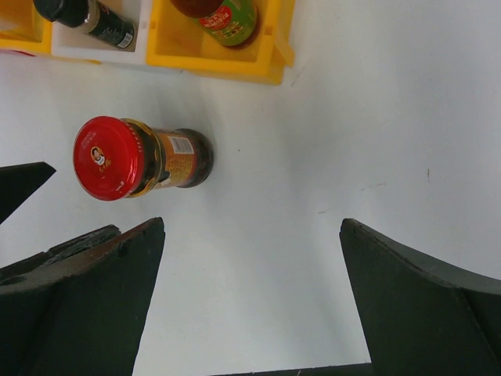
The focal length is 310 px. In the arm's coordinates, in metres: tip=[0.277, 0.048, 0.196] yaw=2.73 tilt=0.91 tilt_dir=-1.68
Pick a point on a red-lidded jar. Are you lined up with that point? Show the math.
Red-lidded jar: at (124, 158)
Where the gripper would land if lowered vertically: (315, 200)
Error right in the picture: about -0.117 m
Error up in the picture: about 0.037 m
Picture right, in the arm's axes = (cos(yaw), sin(yaw)) = (cos(2.73), sin(2.73)) = (-0.916, 0.400)
Picture up, in the arm's axes = (-sin(yaw), cos(yaw)) = (-0.400, -0.916)
Move = error right * picture right + error up * picture up = -0.117 * (-0.916, 0.400) + 0.037 * (-0.400, -0.916) = (0.092, -0.081) m
New position = tip + move = (0.277, 0.048) + (0.092, -0.081) = (0.369, -0.033) m
Length of the move = sqrt(0.092^2 + (-0.081)^2) = 0.123 m
Lined up (within 0.02 m)? 0.123 >= 0.02, so no
